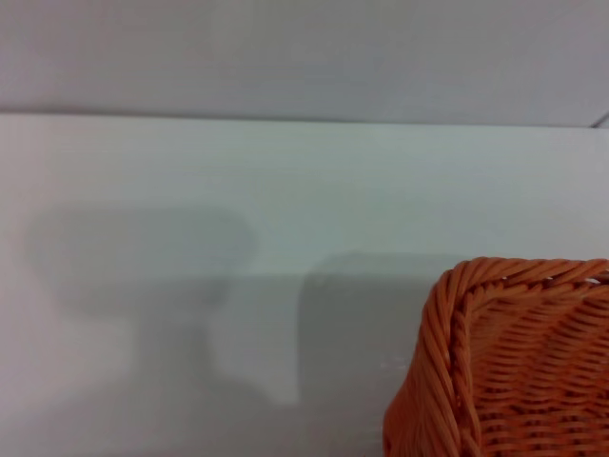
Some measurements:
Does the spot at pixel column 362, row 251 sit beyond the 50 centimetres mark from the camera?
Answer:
No
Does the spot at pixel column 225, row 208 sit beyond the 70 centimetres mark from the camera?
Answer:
No
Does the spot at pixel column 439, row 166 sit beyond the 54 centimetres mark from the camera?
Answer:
No
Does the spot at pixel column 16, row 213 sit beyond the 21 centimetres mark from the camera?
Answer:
Yes
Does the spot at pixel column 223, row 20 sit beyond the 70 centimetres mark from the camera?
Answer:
No
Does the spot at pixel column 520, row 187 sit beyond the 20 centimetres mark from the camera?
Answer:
Yes
